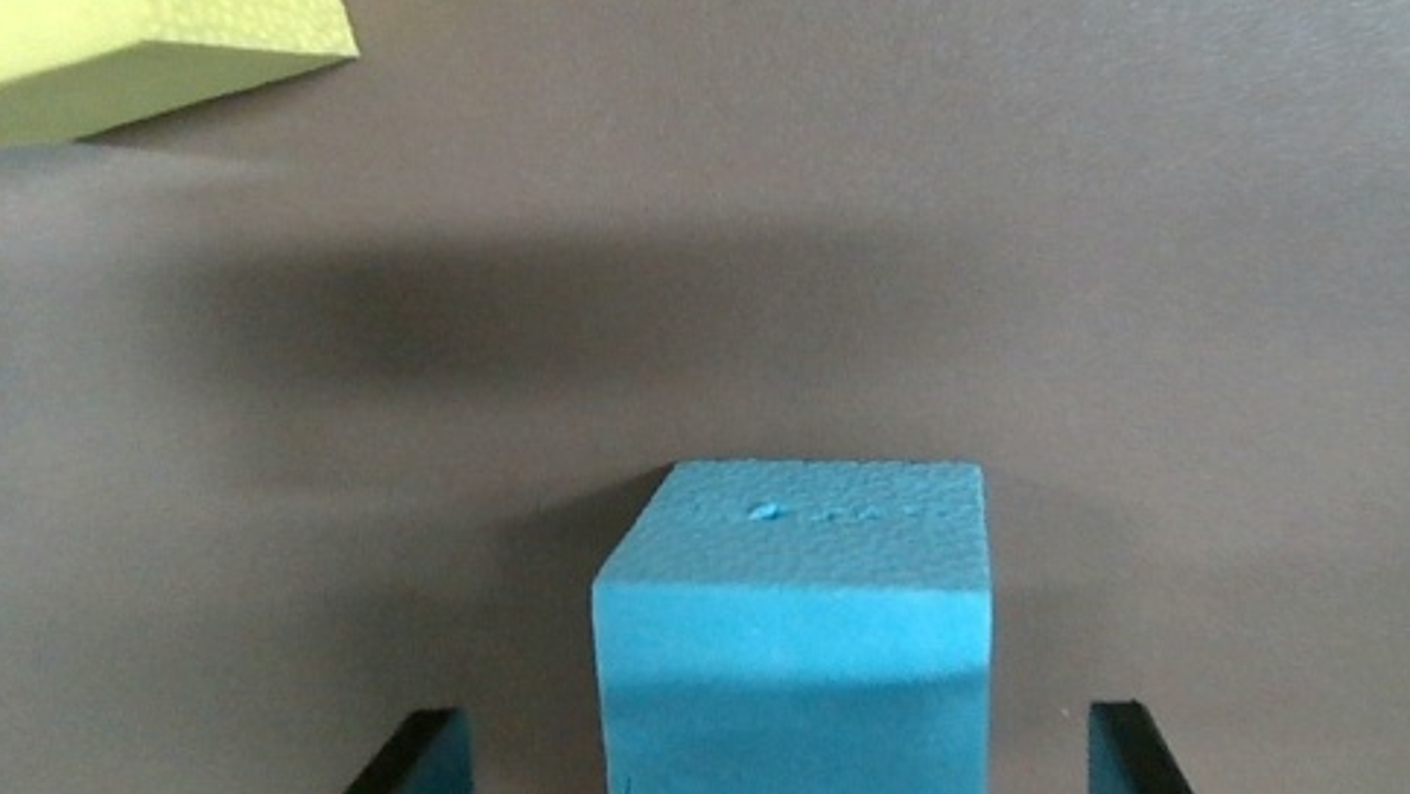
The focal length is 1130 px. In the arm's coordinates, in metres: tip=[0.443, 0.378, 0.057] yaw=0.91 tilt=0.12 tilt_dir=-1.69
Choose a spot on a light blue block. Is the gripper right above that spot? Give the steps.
Light blue block: pixel (798, 704)
Spot straight below the gripper: (784, 716)
Gap right in the image ≈ 0.002 m
Gap up in the image ≈ 0.003 m
Image right, in the arm's axes = (cos(yaw), sin(yaw)) = (cos(0.91), sin(0.91)) = (0.614, 0.790)
Image up, in the arm's axes = (-sin(yaw), cos(yaw)) = (-0.790, 0.614)
Move = gap right × image right + gap up × image up = 0.002 × (0.614, 0.790) + 0.003 × (-0.790, 0.614) = (-0.001, 0.003) m
Target = tip + move = (0.443, 0.378) + (-0.001, 0.003) = (0.442, 0.381) m
Distance to move = √((-0.001)² + 0.003²) = 0.003 m
Lined up (within 0.02 m)? 0.003 < 0.02, so yes
